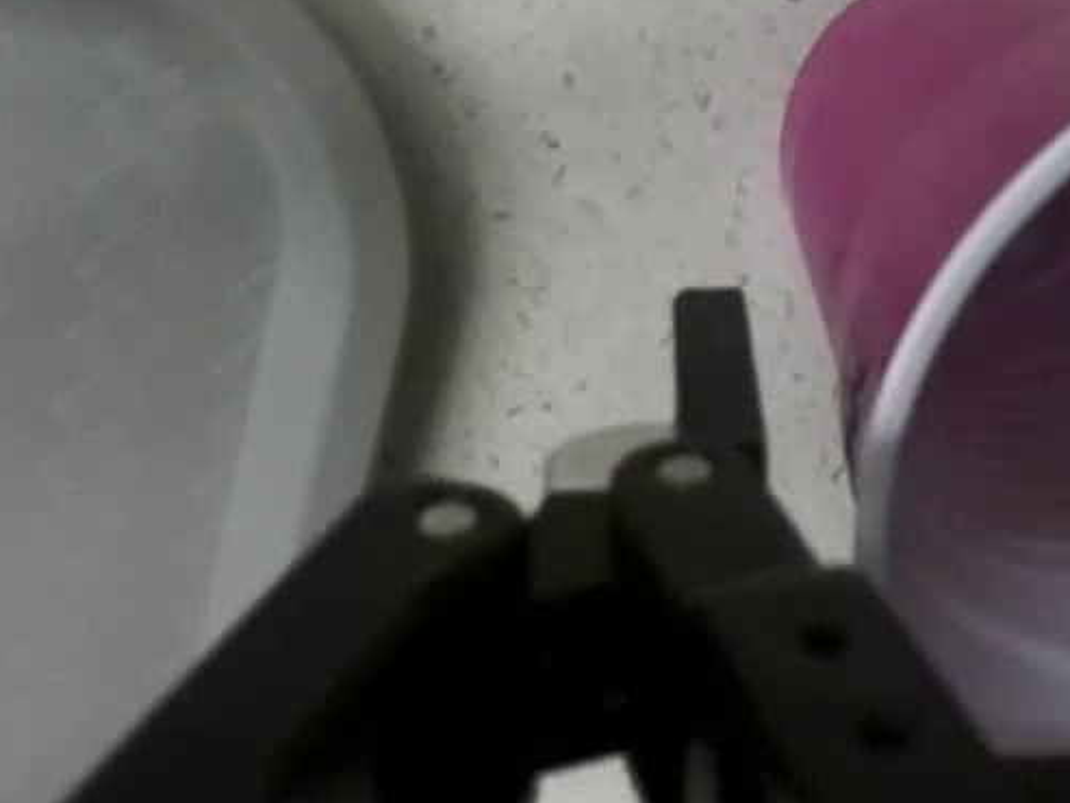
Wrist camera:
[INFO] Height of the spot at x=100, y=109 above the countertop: 0.0 inches.
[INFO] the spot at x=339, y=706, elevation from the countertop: 6.0 inches.
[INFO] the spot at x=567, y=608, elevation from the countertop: 5.2 inches.
